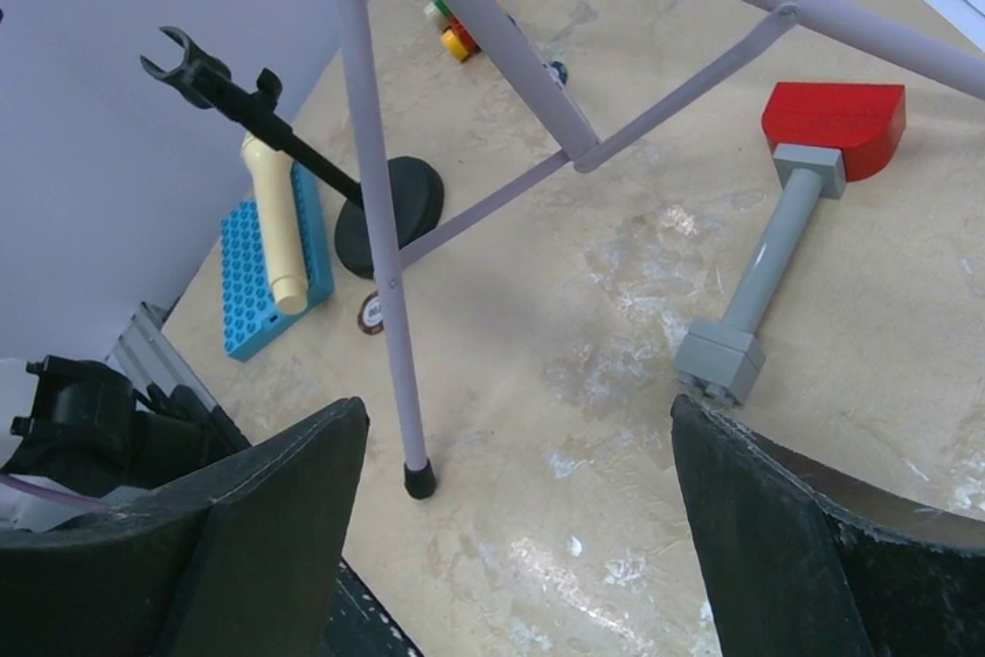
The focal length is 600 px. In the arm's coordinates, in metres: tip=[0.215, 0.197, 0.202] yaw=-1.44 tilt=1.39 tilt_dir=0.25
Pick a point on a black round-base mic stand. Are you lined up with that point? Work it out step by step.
Black round-base mic stand: pixel (200, 75)
Spot straight below the gripper: (723, 560)
Offset right in the image ≈ -0.226 m
Offset up in the image ≈ 0.286 m
Image right, in the arm's axes = (cos(yaw), sin(yaw)) = (cos(-1.44), sin(-1.44)) = (0.130, -0.991)
Image up, in the arm's axes = (-sin(yaw), cos(yaw)) = (0.991, 0.130)
Move = offset right × image right + offset up × image up = -0.226 × (0.130, -0.991) + 0.286 × (0.991, 0.130) = (0.254, 0.261) m
Goal = tip + move = (0.215, 0.197) + (0.254, 0.261) = (0.469, 0.458) m
Distance to move = √(0.254² + 0.261²) = 0.364 m
Lined up (within 0.02 m)? 0.364 ≥ 0.02, so no
